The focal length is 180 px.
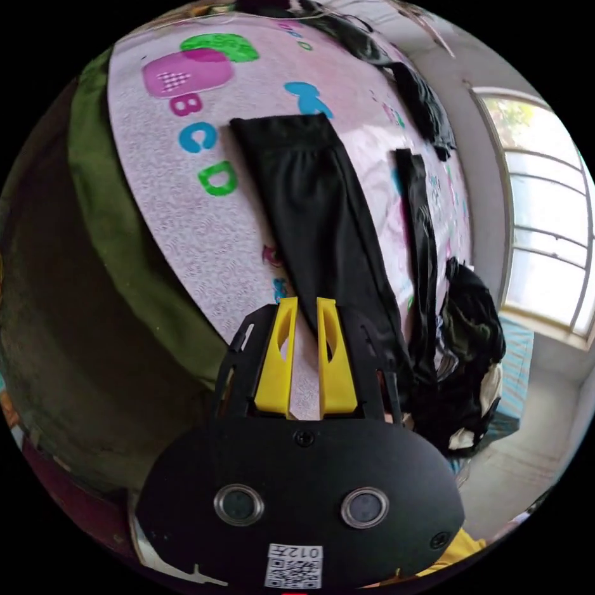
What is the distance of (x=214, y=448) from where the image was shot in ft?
0.133

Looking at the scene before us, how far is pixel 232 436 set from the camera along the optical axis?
0.147 ft

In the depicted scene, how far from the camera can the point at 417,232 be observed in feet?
1.208

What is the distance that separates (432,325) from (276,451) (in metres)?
0.711

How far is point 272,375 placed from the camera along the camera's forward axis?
0.235 ft

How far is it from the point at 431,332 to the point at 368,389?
2.246ft

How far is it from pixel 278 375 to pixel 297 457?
0.118 ft

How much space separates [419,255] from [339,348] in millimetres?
455

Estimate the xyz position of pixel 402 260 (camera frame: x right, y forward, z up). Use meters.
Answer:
(0.246, 0.371, 0.089)

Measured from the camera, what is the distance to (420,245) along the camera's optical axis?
0.387 m

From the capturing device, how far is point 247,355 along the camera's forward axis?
80 millimetres

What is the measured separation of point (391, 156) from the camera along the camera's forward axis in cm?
28.9

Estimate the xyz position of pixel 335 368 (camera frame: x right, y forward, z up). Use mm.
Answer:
(17, 75, -31)

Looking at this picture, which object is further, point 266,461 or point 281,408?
point 281,408

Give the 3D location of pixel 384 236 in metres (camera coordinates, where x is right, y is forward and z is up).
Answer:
(0.170, 0.314, 0.121)

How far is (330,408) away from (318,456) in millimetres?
21

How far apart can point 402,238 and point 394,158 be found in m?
0.191

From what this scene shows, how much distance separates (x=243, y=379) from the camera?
70 mm

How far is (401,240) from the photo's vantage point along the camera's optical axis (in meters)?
0.353

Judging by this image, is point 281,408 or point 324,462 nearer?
point 324,462
